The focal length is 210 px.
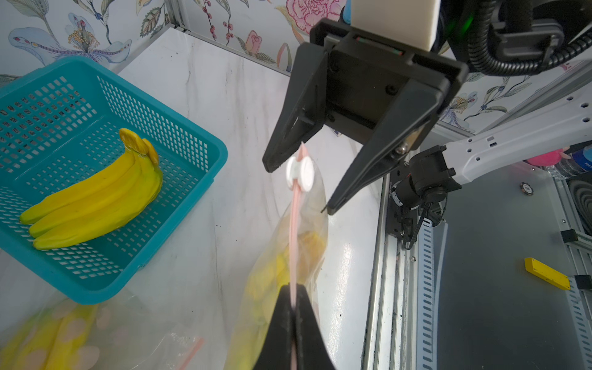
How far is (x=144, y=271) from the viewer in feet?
1.144

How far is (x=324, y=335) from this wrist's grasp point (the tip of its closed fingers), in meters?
0.336

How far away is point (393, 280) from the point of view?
424 millimetres

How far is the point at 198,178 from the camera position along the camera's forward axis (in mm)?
431

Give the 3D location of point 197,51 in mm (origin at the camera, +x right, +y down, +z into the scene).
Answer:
(-274, -343, 592)

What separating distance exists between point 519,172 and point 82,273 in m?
1.035

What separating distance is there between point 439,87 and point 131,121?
53.3 cm

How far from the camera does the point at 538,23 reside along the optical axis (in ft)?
0.474

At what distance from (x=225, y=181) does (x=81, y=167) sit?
267 mm

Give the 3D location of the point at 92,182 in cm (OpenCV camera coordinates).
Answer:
(-31.7, 0.4, 32.7)

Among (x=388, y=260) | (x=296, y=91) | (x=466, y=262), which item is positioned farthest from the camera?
(x=466, y=262)

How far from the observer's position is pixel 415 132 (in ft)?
0.367

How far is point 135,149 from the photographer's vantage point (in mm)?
315

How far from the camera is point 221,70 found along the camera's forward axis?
1.898 ft

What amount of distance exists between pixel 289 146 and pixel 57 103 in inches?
19.99

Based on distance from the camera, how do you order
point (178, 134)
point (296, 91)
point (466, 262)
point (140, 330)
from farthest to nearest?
point (466, 262)
point (178, 134)
point (140, 330)
point (296, 91)

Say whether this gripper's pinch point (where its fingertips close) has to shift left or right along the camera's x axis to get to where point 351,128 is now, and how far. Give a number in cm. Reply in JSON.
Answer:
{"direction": "right", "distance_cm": 4.4}

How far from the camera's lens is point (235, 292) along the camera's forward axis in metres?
0.360

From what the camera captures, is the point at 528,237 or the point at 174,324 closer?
the point at 174,324

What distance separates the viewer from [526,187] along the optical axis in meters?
0.602

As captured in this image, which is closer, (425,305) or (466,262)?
(425,305)

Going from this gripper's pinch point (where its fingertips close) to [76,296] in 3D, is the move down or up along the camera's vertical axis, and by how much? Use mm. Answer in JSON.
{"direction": "down", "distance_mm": 75}

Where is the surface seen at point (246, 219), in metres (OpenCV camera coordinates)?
(-0.093, 0.073, 0.418)

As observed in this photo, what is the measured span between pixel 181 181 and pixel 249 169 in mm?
140

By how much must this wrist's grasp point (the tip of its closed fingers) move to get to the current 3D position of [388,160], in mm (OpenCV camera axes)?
(57, -61, 29)

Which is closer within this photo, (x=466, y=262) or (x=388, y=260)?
(x=388, y=260)

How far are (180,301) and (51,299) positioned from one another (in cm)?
18.1
